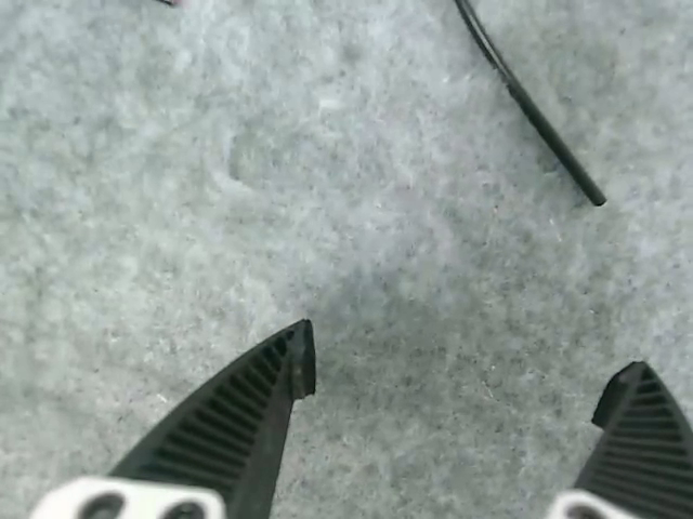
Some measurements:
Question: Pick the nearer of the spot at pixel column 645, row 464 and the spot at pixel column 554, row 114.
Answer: spot at pixel column 645, row 464

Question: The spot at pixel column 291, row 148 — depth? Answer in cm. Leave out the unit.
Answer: 13.3

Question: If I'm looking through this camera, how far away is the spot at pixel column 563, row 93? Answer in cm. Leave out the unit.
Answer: 14.7

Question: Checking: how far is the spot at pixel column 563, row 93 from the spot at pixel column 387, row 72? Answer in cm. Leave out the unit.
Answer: 5.5

